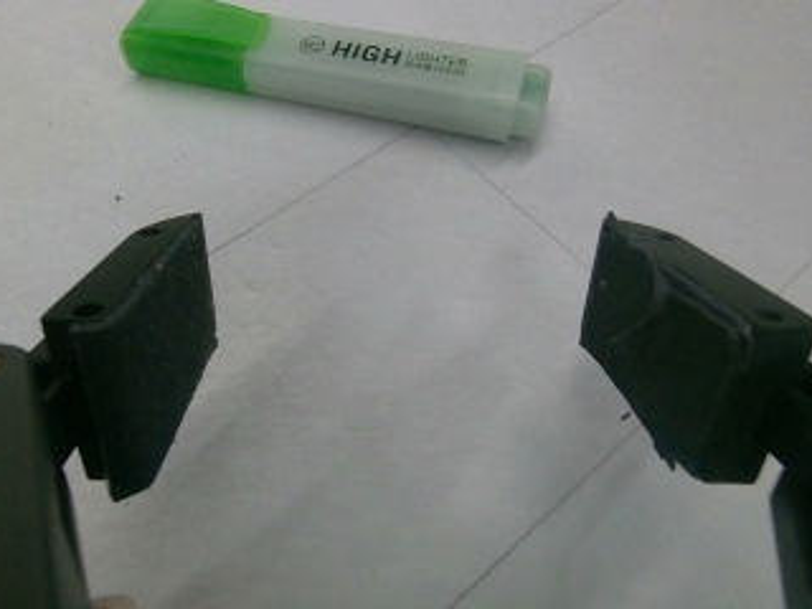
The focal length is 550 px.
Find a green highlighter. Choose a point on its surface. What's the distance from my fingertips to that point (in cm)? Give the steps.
Where the fingertips would meet: pixel (387, 280), depth ≈ 10.8 cm
Green highlighter: pixel (333, 64), depth ≈ 14.7 cm
Forward = object depth − fingertip depth = 14.7 − 10.8 = 3.9 cm
Right of the fingertips ≈ -1.3 cm
Down from the fingertips ≈ -6.0 cm
Total distance = √(forward² + right² + down²) = √(3.9² + (-1.3)² + (-6.0)²) = 7.3 cm
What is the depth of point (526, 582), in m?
0.102
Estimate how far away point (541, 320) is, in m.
0.126
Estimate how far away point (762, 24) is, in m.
0.166
